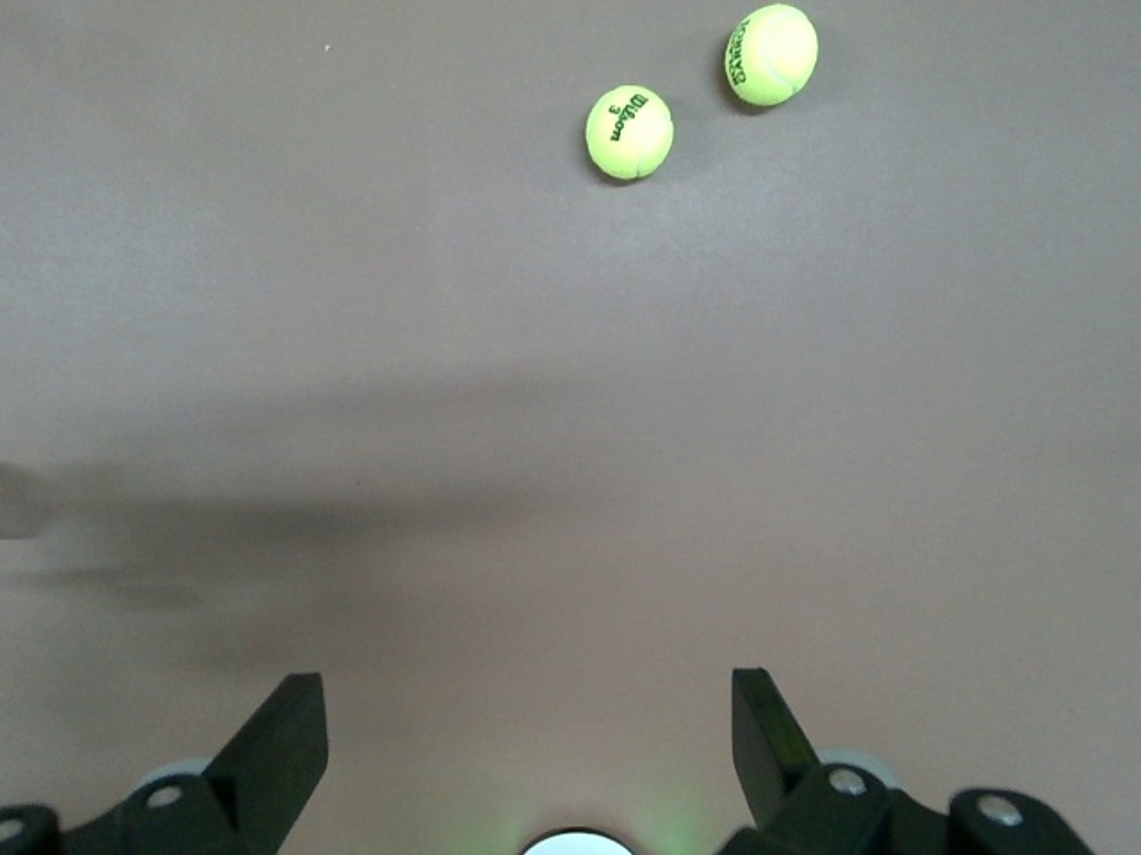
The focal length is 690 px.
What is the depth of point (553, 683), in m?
0.685
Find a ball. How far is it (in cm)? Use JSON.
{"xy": [628, 123], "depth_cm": 51.6}
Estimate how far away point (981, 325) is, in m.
0.599
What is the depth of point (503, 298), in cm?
60.4
